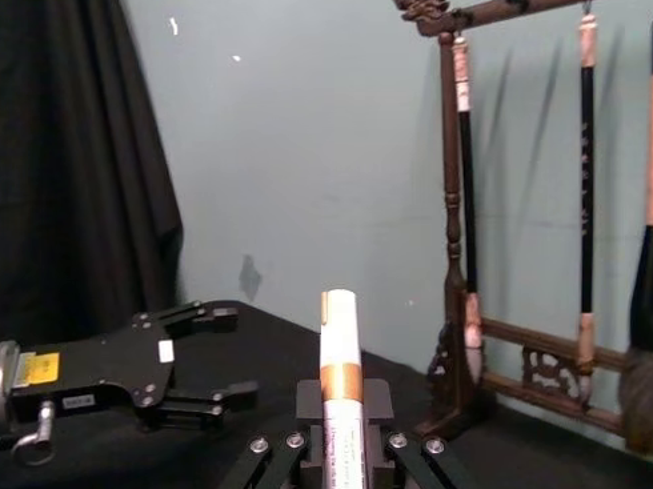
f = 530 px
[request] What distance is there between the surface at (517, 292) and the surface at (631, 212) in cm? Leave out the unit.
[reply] 11.8
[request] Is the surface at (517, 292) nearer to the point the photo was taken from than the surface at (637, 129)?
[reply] No
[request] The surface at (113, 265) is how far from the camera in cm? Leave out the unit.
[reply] 94.1
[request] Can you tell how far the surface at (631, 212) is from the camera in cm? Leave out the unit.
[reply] 37.0
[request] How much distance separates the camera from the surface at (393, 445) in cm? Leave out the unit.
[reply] 14.1
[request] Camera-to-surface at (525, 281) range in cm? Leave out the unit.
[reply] 44.9
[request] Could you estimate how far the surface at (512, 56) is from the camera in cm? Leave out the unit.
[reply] 41.3
